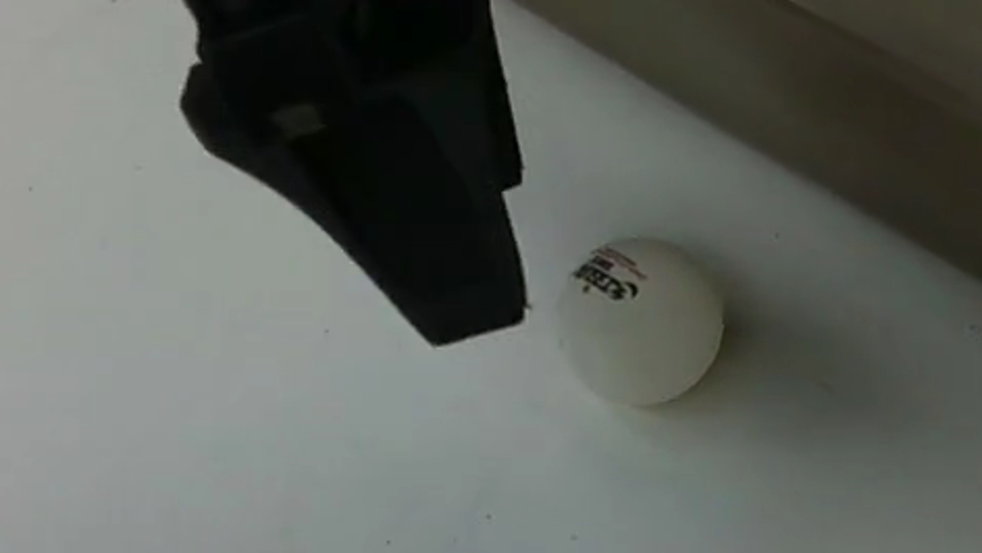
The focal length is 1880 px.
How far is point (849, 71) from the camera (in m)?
0.440
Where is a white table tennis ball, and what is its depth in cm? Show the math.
Position in the image: (639, 300)
Endpoints: (558, 324), (722, 324)
Size in pixels = 722 - 558 = 164 px
Physical size ≈ 3.9 cm
Depth = focal length * physical size / size in pixels = 1880 * 3.9 / 164 = 44.7 cm
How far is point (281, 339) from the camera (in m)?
0.474
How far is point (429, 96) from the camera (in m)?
0.327
